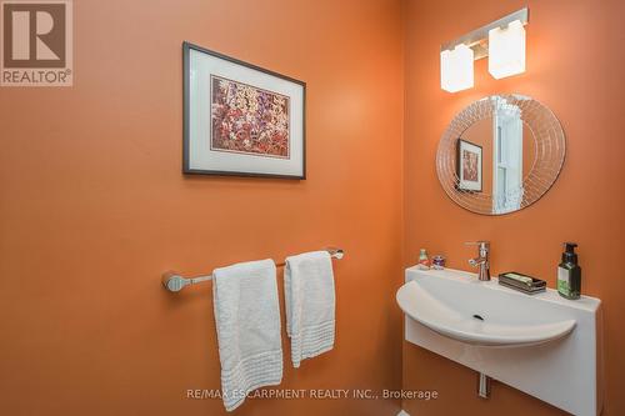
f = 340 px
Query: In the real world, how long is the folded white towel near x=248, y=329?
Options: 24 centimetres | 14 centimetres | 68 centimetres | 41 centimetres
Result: 41 centimetres
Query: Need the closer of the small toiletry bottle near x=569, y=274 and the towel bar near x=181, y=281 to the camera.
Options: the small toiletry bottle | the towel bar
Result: the towel bar
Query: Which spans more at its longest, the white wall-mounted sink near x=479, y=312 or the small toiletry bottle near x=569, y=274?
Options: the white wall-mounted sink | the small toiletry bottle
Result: the white wall-mounted sink
